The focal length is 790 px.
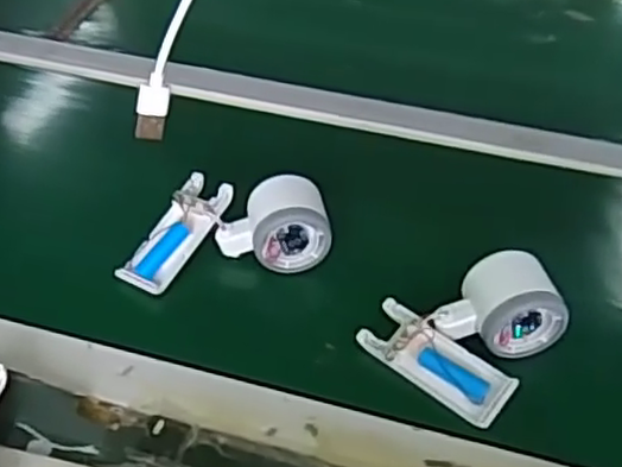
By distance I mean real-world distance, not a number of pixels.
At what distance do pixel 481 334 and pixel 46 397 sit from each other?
11.41 inches

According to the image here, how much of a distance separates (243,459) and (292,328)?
15.9cm

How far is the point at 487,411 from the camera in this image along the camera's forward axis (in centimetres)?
51.3

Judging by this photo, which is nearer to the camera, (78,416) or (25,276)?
(78,416)

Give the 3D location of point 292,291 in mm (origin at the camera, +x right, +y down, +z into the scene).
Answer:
(-15, 46, 629)

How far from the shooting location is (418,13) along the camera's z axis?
35.92 inches

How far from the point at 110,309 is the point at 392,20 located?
1.529ft

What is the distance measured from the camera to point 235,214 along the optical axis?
61.3cm

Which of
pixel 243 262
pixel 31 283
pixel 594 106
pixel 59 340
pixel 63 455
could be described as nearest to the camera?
pixel 63 455

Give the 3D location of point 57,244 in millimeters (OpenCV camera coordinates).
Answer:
(-225, 9, 699)

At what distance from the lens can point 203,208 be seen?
0.61 m

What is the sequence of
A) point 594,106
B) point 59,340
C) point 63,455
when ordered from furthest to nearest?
point 594,106, point 59,340, point 63,455

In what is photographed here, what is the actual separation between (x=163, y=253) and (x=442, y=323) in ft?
0.69

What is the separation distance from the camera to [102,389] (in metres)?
0.52

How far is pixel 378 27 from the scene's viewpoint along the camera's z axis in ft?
2.98

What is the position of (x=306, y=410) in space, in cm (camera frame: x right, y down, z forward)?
(-0.3, 11.5, 51.7)

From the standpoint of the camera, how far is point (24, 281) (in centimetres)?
68.3

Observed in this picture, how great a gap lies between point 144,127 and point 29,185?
369 mm

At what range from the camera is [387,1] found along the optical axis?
36.34 inches

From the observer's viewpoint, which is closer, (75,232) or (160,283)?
(160,283)

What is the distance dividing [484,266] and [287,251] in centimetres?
14.4

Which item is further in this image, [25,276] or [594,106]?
[594,106]

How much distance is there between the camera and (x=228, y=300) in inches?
24.51
